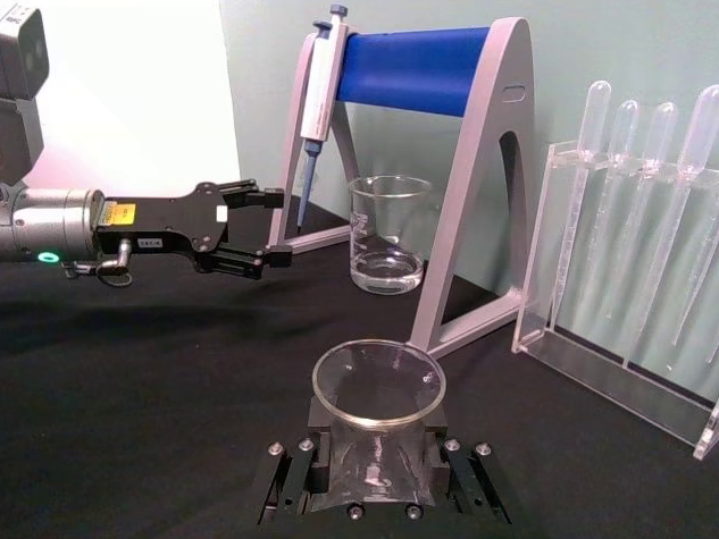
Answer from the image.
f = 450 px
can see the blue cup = Nope
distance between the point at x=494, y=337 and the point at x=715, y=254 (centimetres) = 18
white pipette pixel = x=319, y=82
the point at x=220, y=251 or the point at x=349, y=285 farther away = point at x=349, y=285
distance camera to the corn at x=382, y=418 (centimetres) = Corn not visible
